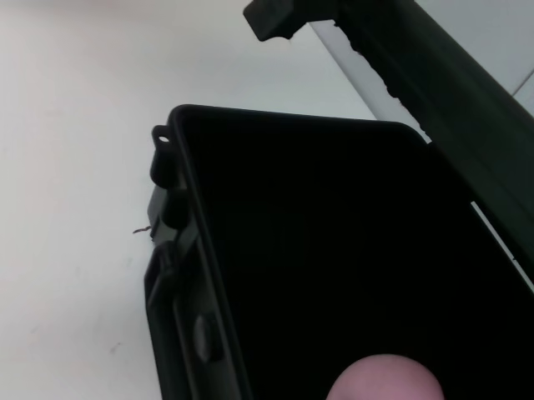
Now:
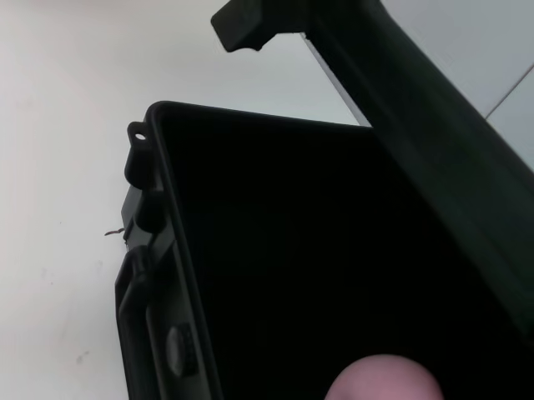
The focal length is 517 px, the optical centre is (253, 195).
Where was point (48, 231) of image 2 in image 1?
[80, 230]
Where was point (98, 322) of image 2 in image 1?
[129, 314]
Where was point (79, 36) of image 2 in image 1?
[102, 43]
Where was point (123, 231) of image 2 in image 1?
[149, 228]
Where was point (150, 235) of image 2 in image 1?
[175, 231]
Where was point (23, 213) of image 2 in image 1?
[56, 214]
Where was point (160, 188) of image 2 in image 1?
[184, 187]
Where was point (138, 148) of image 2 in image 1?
[162, 150]
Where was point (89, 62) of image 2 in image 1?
[112, 69]
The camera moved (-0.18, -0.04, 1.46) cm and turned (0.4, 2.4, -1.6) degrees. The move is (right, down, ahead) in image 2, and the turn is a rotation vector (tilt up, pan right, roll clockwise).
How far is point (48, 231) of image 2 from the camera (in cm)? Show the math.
In image 1: (80, 230)
Lens distortion: small
Without the rotation = (80, 230) rotated by (-0.4, -2.4, 1.6) degrees = (54, 229)
Parallax in x = 54 - 48 = 6 px, too small to triangulate
Depth by eye ≈ 34.1 cm
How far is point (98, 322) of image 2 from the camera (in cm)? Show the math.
In image 1: (129, 314)
Lens distortion: small
Without the rotation = (129, 314) rotated by (-0.4, -2.4, 1.6) degrees = (102, 315)
Parallax in y = 315 - 322 = -7 px, too small to triangulate
Depth by eye ≈ 31.4 cm
